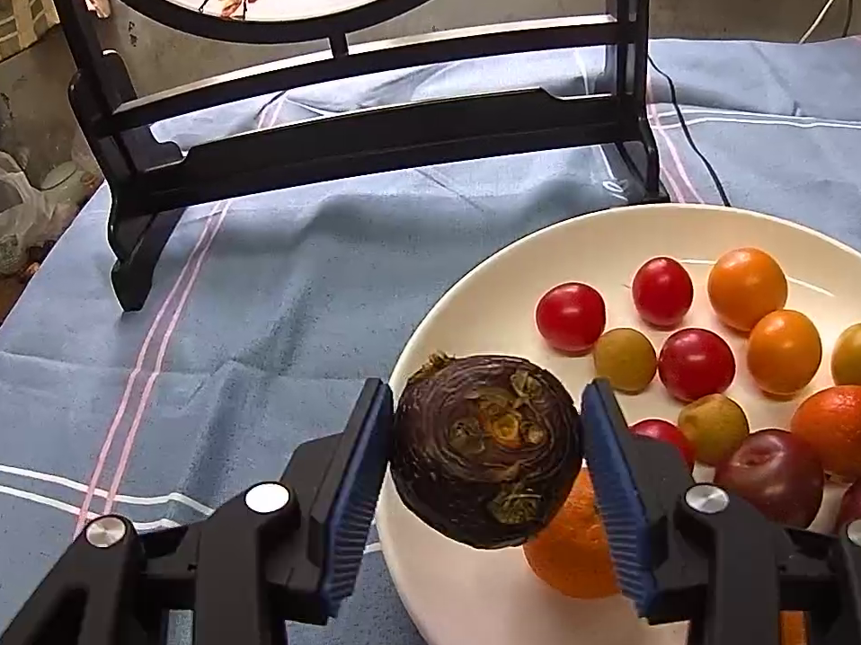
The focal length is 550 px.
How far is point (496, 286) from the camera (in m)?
0.250
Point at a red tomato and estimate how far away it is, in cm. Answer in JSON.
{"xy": [570, 310], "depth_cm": 23.4}
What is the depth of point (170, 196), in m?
0.343
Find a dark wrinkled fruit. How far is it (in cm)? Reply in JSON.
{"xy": [484, 463], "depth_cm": 10.3}
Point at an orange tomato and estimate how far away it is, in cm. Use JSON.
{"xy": [744, 281], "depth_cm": 22.9}
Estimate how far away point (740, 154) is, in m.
0.367
